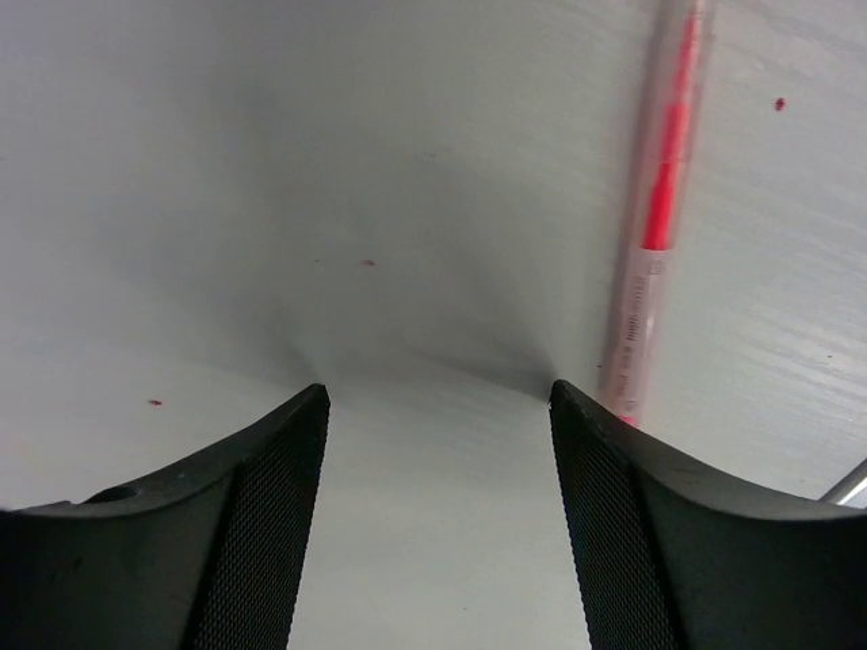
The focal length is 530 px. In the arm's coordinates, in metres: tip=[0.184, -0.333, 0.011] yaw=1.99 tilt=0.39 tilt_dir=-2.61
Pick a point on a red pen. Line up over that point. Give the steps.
Red pen: at (684, 37)
Going straight down, the gripper lands at: (435, 386)
Offset right in the image: about 0.051 m
Offset up in the image: about 0.088 m
Image right, in the arm's axes = (cos(yaw), sin(yaw)) = (cos(1.99), sin(1.99)) = (-0.407, 0.913)
Image up, in the arm's axes = (-sin(yaw), cos(yaw)) = (-0.913, -0.407)
Move = offset right * image right + offset up * image up = 0.051 * (-0.407, 0.913) + 0.088 * (-0.913, -0.407) = (-0.101, 0.011) m
New position = tip + move = (0.184, -0.333) + (-0.101, 0.011) = (0.083, -0.322) m
Distance to move = sqrt((-0.101)^2 + 0.011^2) = 0.102 m
Lined up before moving (within 0.02 m)? 0.102 >= 0.02, so no
